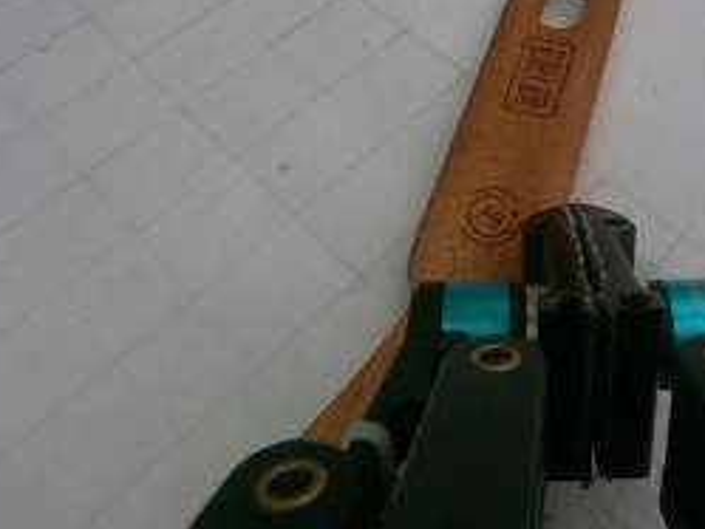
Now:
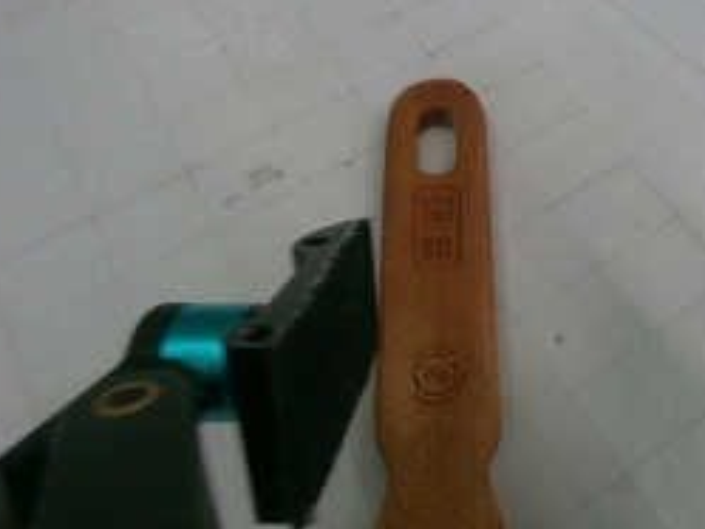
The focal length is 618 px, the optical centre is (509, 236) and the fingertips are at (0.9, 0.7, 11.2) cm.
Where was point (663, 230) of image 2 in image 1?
[391, 45]
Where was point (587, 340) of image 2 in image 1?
[313, 163]
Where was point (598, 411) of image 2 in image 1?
[328, 224]
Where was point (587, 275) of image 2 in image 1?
[311, 102]
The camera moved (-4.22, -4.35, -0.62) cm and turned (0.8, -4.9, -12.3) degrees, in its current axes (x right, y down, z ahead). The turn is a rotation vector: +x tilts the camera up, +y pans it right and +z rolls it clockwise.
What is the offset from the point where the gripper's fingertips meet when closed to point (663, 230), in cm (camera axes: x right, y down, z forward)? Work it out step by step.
Same point in image 1: (391, 45)
Lens distortion: small
With the camera's turn undone = (391, 45) rotated by (-0.8, 4.9, 12.3) degrees = (487, 41)
Shift in y = 41 − 230 = -189 px
Pixels from centre = 41 − 236 = -195 px
Depth = (focal length × move down − pixels from centre × move ahead) / shift = (618 × (-4.35) − (-195) × (-0.62)) / (-189) = (-2688.3 − 120.9) / (-189) = -2809.2 / (-189) = 14.9 cm
Right of the camera = (x − centre x) × depth / focal length = (663 − 509) × 14.9 / 618 = 3.7 cm
Down from the camera = (y − centre y) × depth / focal length = (230 − 236) × 14.9 / 618 = -0.1 cm
From the fingertips = (right, down, depth) − fingertips = (3.7, -0.1, 14.9) − (0.9, 0.7, 11.2) = (2.8, -0.8, 3.7) cm
If I closed now, would that point be between the fingertips? no
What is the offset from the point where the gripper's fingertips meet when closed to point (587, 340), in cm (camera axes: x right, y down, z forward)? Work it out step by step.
Same point in image 1: (313, 163)
Lens distortion: small
With the camera's turn undone = (313, 163) rotated by (-0.8, 4.9, 12.3) degrees = (388, 140)
Shift in y = 140 − 340 = -200 px
Pixels from centre = 140 − 236 = -96 px
Depth = (focal length × move down − pixels from centre × move ahead) / shift = (618 × (-4.35) − (-96) × (-0.62)) / (-200) = (-2688.3 − 59.52) / (-200) = -2747.82 / (-200) = 13.7 cm
Right of the camera = (x − centre x) × depth / focal length = (587 − 509) × 13.7 / 618 = 1.7 cm
Down from the camera = (y − centre y) × depth / focal length = (340 − 236) × 13.7 / 618 = 2.3 cm
From the fingertips = (right, down, depth) − fingertips = (1.7, 2.3, 13.7) − (0.9, 0.7, 11.2) = (0.8, 1.6, 2.5) cm
If I closed now, would that point be between the fingertips? no
